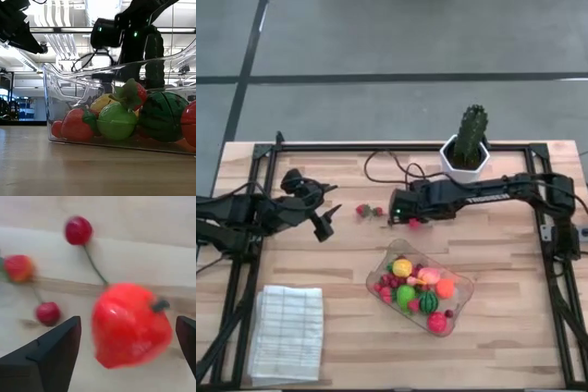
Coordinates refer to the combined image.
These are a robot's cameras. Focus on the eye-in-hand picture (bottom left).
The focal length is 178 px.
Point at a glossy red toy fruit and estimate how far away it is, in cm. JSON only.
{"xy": [129, 325], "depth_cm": 11.7}
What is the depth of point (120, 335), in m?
0.12
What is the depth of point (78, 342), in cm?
9.8
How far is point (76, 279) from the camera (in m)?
0.17
